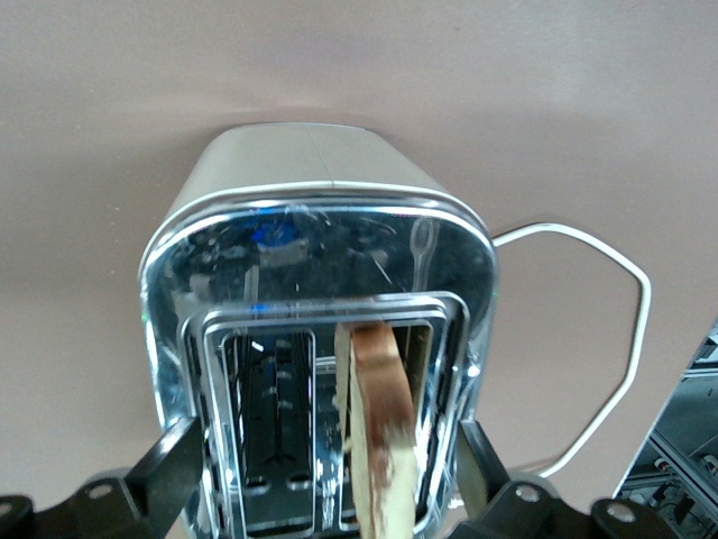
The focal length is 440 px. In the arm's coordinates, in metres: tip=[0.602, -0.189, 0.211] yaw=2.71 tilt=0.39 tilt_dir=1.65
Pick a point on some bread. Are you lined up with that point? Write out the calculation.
Bread: at (373, 384)
Going straight down, the gripper lands at: (322, 373)
Error right in the image ≈ 0.017 m
Error up in the image ≈ 0.012 m (measured parallel to the ground, though from here the point appears below the landing spot)
Image right, in the arm's axes = (cos(yaw), sin(yaw)) = (cos(2.71), sin(2.71)) = (-0.908, 0.418)
Image up, in the arm's axes = (-sin(yaw), cos(yaw)) = (-0.418, -0.908)
Move = error right × image right + error up × image up = 0.017 × (-0.908, 0.418) + 0.012 × (-0.418, -0.908) = (-0.020, -0.004) m
Goal = tip + move = (0.602, -0.189) + (-0.020, -0.004) = (0.582, -0.193) m
Length of the move = √((-0.020)² + (-0.004)²) = 0.02040 m
Lined up (within 0.02 m)? 0.02040 ≥ 0.02, so no
